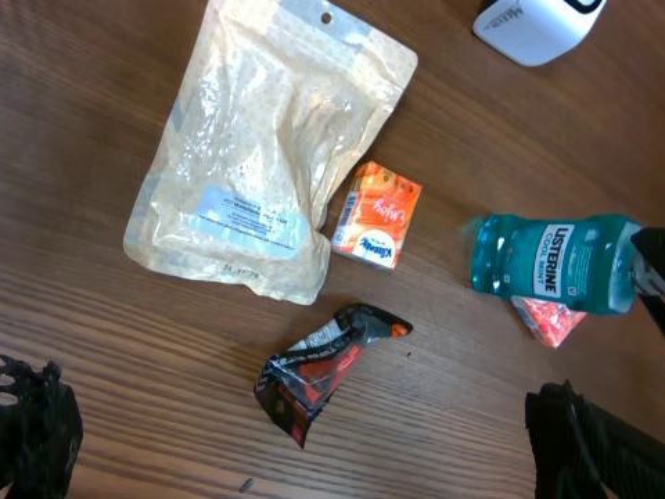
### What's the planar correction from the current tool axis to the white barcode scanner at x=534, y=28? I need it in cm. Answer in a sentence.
To center the white barcode scanner at x=534, y=28 on the tool axis, the gripper moves 19.5 centimetres to the right and 7.5 centimetres up.

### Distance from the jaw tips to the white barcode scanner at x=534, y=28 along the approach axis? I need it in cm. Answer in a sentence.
In the pointing direction, the distance still to close between the jaws and the white barcode scanner at x=534, y=28 is 36.1 centimetres.

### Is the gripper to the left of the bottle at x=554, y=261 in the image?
yes

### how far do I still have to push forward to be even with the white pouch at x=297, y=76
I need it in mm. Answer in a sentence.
The approach-axis offset between the TCP and the white pouch at x=297, y=76 is 271 millimetres.

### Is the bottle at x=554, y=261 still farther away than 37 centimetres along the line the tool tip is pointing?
no

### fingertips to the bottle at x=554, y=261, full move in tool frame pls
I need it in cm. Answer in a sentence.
In the gripper's frame, the offset from the fingertips to the bottle at x=554, y=261 is 19.1 centimetres to the right, 8.9 centimetres down and 23.9 centimetres forward.

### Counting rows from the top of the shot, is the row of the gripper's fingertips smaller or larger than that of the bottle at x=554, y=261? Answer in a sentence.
The row number is larger for the gripper's fingertips.

